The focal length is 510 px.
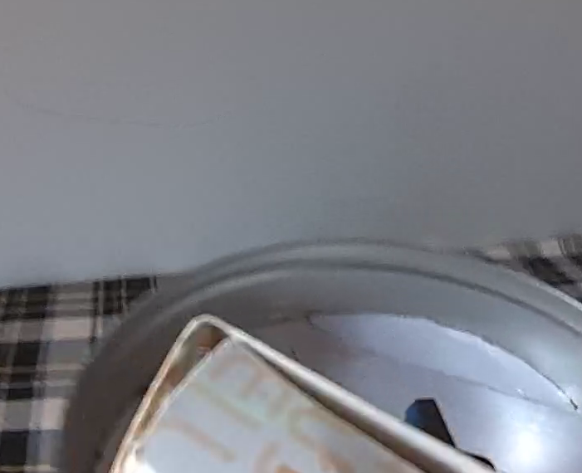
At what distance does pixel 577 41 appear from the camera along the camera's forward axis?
35.9cm

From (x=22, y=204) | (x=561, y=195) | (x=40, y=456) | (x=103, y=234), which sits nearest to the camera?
(x=40, y=456)

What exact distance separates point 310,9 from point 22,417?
285 mm

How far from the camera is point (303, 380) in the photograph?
90 mm

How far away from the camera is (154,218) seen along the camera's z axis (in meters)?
0.333

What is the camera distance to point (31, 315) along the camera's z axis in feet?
0.960

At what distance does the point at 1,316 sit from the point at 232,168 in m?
0.182

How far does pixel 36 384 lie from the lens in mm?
241

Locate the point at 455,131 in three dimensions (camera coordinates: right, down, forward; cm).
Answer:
(12.4, -8.2, 37.0)

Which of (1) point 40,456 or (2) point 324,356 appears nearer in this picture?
(1) point 40,456

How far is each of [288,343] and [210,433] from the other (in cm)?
19.9

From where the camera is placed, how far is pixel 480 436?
231mm

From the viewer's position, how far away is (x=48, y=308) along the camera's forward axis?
30.2cm

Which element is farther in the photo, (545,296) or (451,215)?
(451,215)

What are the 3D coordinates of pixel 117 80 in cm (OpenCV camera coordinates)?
(-10.4, -9.5, 28.5)

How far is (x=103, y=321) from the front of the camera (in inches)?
11.70

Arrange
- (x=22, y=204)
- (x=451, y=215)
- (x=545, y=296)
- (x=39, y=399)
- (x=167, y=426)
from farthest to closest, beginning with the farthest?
(x=451, y=215) → (x=22, y=204) → (x=545, y=296) → (x=39, y=399) → (x=167, y=426)

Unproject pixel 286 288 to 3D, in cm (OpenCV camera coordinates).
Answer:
(-0.3, 2.9, 28.1)

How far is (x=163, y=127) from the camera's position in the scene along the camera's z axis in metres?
0.307

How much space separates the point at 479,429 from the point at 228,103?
0.241m

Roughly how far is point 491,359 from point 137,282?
23.6 cm

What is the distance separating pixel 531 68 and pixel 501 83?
0.033 m
